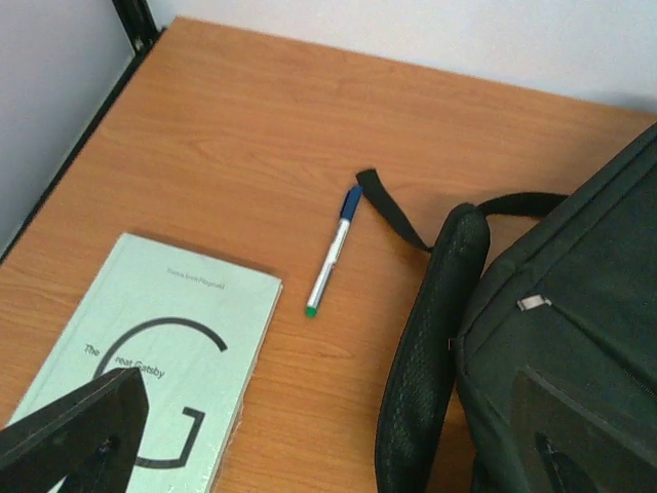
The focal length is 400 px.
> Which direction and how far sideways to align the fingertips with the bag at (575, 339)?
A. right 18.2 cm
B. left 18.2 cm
A.
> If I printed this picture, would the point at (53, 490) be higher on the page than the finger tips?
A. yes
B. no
B.
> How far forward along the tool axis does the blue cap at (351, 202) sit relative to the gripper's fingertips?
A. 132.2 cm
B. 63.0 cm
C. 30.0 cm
C.
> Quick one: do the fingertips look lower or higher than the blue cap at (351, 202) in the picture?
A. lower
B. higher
A.
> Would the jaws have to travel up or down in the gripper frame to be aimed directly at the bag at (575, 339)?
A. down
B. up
A.
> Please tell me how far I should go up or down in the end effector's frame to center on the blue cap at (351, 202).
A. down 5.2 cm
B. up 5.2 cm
A.
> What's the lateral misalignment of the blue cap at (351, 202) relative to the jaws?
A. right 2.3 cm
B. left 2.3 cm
A.
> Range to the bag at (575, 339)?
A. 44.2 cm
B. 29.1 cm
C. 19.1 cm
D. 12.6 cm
B.
